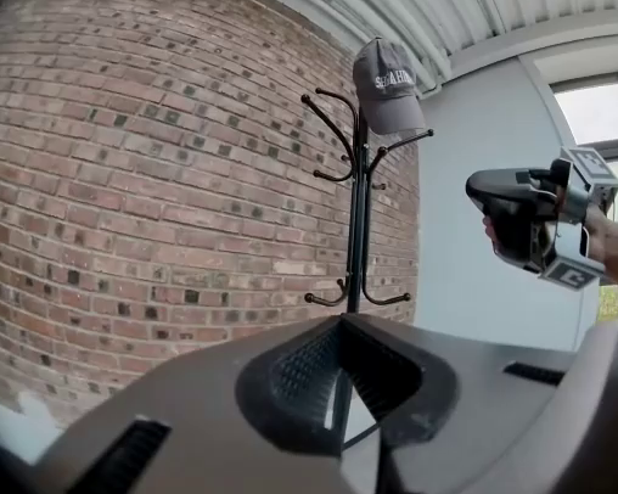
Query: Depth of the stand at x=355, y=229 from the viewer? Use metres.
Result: Approximately 0.467m.
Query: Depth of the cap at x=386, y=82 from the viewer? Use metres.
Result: Approximately 0.266m.
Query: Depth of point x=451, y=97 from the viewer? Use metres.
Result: Approximately 0.984m.
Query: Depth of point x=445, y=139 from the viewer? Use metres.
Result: Approximately 1.075m.
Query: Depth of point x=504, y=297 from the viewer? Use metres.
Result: Approximately 0.765m.
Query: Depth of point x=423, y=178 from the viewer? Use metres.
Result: Approximately 1.234m.
